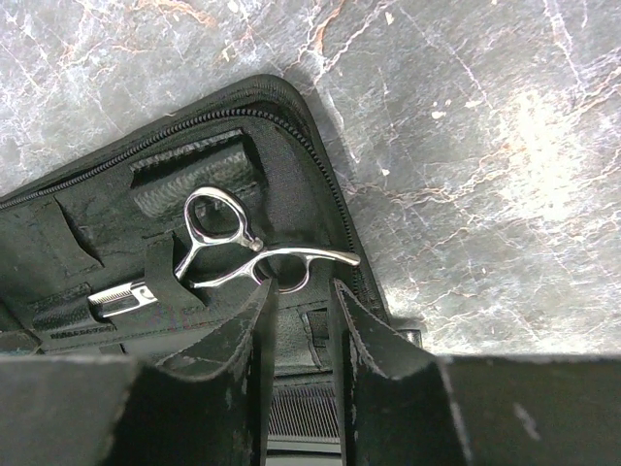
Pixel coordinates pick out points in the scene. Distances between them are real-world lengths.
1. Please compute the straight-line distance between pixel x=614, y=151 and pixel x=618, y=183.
Around 0.4 in
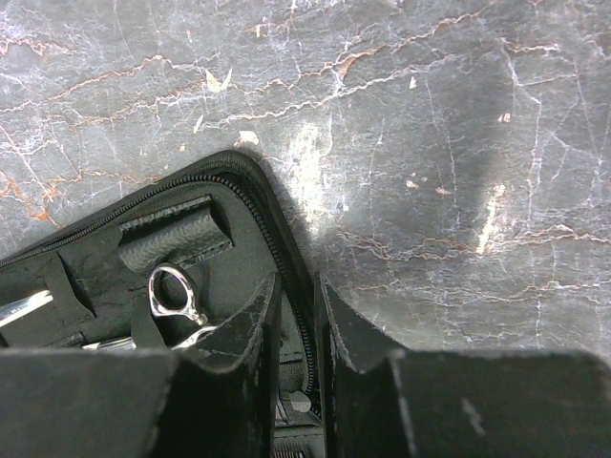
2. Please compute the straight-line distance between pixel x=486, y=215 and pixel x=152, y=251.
Around 5.3 in
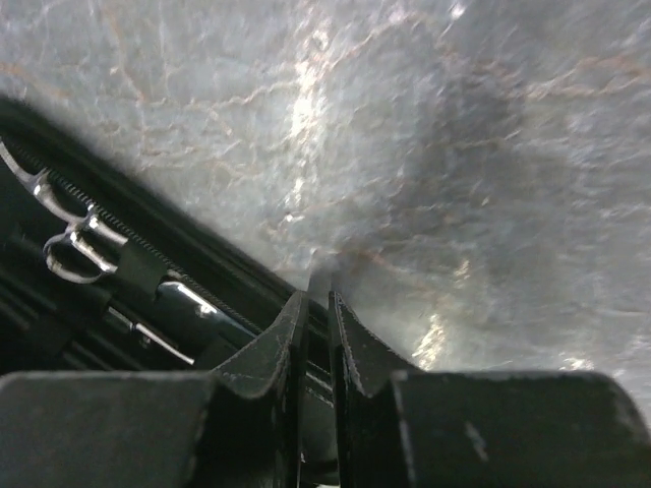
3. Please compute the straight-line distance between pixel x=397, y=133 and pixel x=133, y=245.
Around 4.4 in
